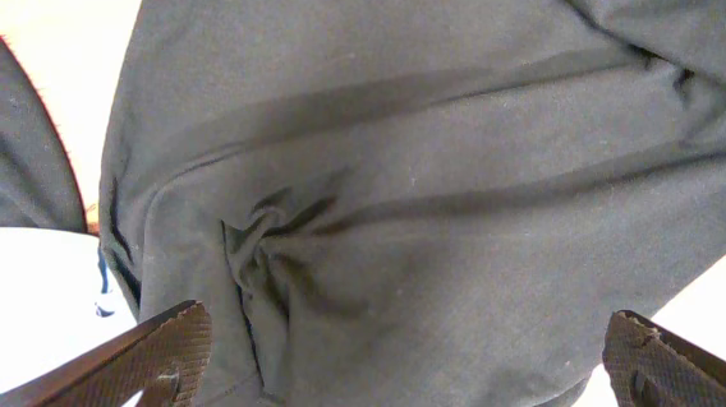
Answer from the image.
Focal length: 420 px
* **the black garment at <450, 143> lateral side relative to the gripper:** right
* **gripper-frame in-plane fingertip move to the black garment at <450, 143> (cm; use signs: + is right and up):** (2.5, -2.1)
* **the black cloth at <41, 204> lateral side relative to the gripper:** left
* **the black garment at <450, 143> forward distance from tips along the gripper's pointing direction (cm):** 16.9
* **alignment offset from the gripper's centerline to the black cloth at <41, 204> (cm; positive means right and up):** (-21.8, -4.8)
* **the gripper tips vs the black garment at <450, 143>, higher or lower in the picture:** lower
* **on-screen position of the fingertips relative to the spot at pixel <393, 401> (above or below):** above
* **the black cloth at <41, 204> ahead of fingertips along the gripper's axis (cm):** 14.0
